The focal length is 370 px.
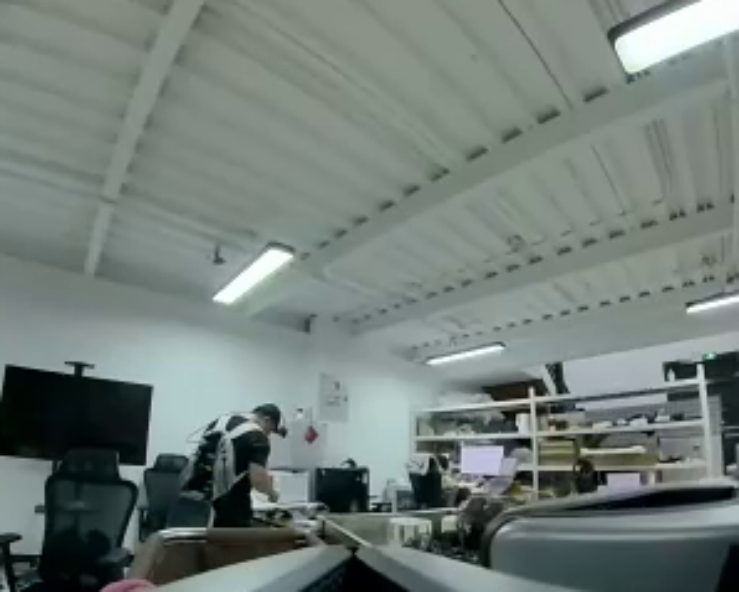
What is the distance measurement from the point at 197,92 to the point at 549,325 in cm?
446.5

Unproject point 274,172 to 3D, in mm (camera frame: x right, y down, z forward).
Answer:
(-636, -845, 2451)

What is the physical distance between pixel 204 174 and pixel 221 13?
1.146 metres

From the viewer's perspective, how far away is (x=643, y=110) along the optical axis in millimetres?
1714

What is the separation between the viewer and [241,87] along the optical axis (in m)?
1.875

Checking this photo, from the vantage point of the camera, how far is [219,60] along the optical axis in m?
1.711

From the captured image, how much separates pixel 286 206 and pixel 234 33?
4.394ft

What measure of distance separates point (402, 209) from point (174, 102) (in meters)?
1.660

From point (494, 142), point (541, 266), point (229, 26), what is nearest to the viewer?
point (229, 26)

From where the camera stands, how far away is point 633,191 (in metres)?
2.613

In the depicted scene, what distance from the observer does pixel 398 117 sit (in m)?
2.110

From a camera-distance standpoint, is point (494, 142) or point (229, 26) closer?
point (229, 26)

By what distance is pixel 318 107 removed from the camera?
79.97 inches

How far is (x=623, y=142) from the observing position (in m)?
2.216

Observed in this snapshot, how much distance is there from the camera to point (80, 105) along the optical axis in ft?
5.837

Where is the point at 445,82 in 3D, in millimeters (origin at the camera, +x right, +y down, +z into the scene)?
(408, -1156, 1903)

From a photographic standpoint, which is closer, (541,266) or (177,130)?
(177,130)

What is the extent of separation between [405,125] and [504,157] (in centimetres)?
65.8

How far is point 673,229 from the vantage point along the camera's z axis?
2808 mm

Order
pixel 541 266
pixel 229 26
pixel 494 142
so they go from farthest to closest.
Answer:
pixel 541 266 > pixel 494 142 > pixel 229 26

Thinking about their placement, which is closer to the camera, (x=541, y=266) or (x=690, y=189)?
(x=690, y=189)

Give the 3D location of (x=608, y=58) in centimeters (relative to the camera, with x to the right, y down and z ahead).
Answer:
(128.5, -131.6, 169.2)

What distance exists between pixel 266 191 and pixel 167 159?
0.716 meters
